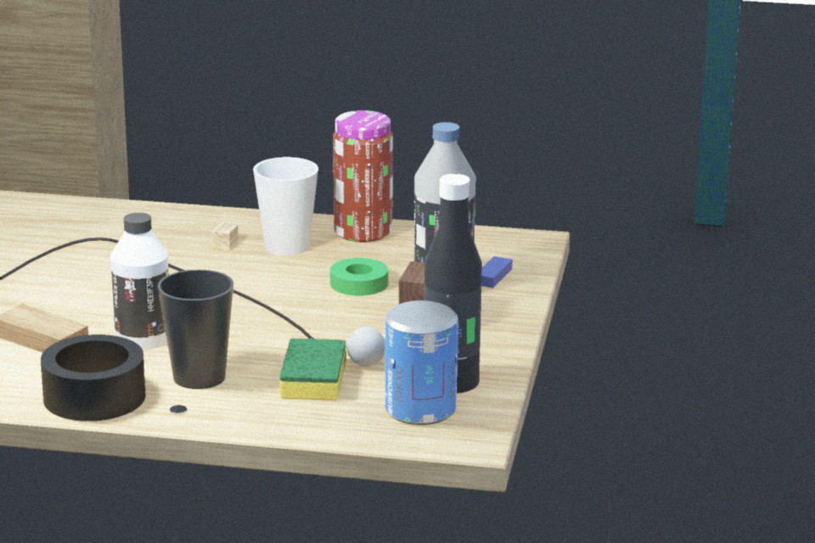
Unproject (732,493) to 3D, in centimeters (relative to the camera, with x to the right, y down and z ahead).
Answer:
(59.2, 40.4, 385.3)

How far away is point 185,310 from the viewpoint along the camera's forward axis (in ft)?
7.18

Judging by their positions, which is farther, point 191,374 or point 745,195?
point 745,195

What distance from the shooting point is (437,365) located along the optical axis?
213.8cm

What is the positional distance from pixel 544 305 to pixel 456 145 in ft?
0.69

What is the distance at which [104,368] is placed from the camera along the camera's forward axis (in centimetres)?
224.5

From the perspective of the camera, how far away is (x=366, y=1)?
6.68 m

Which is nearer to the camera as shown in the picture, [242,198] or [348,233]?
[348,233]

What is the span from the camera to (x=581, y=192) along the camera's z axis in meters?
5.20

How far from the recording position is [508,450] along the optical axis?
211.9cm

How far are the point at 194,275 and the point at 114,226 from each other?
42.0cm

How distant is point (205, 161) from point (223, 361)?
3.18 metres

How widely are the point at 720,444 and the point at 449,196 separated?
1.99 meters

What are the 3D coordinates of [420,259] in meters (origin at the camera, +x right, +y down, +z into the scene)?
(0.015, -0.014, 2.442)

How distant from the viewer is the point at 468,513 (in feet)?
12.40

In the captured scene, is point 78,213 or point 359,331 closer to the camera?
point 359,331

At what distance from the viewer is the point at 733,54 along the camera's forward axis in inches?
190.22

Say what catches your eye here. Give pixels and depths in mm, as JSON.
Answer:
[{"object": "block", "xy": [37, 327], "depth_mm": 2314}, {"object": "jar", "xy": [362, 176], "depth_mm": 2558}]
